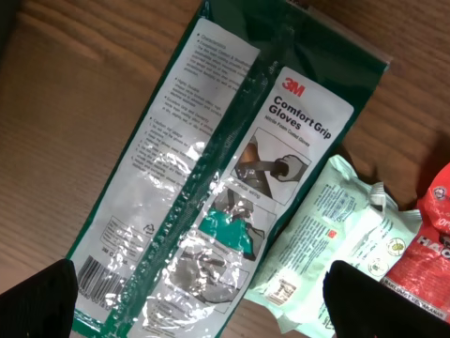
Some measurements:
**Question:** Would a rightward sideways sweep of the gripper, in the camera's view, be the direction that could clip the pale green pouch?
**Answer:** yes

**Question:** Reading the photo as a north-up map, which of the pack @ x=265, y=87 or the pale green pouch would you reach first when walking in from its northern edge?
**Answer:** the pack

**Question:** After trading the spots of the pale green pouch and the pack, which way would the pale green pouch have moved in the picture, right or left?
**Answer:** left

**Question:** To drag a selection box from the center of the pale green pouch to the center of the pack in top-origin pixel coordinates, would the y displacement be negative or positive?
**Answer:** negative

